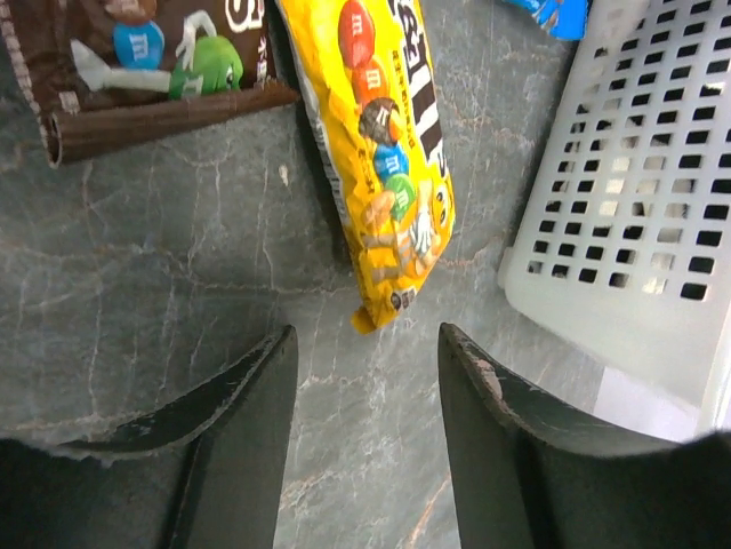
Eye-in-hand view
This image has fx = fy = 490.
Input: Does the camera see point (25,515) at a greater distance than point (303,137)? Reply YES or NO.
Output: NO.
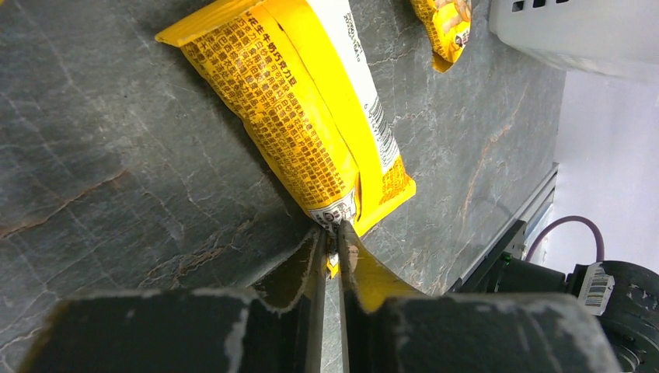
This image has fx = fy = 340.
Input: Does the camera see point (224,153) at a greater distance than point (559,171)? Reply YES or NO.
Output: NO.
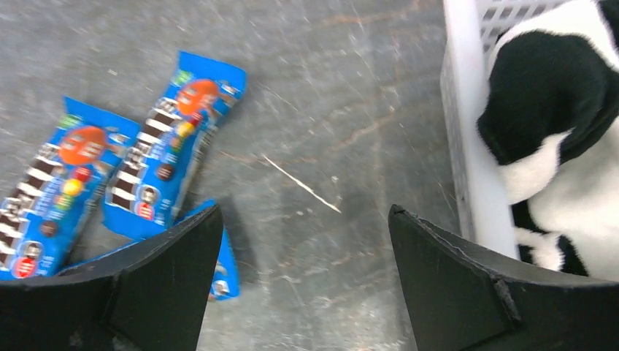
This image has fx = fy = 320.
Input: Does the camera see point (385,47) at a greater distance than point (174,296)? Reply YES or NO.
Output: YES.
